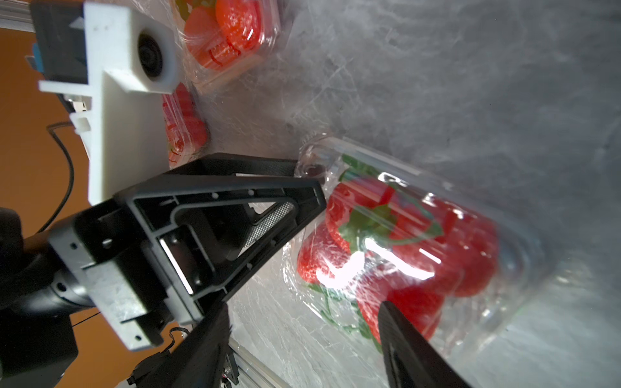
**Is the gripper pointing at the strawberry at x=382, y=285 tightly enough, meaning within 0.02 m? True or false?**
false

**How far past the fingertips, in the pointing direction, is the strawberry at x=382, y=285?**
around 0.012 m

